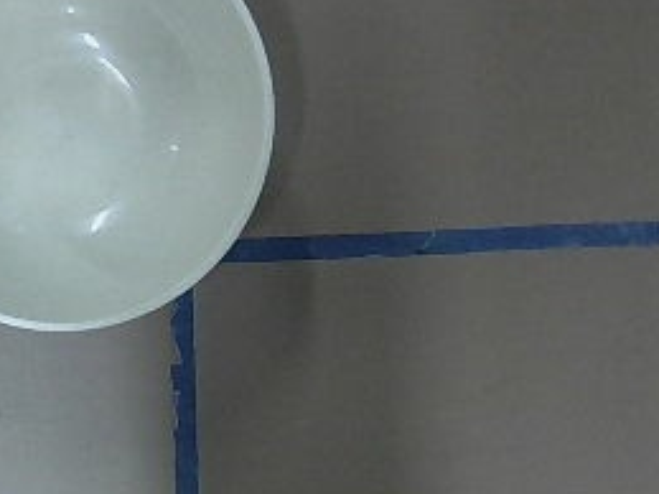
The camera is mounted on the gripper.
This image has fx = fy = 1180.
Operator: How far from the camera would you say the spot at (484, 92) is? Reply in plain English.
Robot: I'd say 0.507 m.
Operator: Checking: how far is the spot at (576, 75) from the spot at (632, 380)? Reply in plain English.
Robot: Best guess: 0.130 m.
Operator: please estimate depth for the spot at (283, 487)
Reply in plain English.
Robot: That's 0.497 m.
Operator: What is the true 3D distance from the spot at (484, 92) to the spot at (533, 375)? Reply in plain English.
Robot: I'd say 0.119 m.
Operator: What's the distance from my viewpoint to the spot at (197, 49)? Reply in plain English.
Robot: Maybe 0.467 m.
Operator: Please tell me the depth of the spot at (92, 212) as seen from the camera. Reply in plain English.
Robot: Maybe 0.481 m.
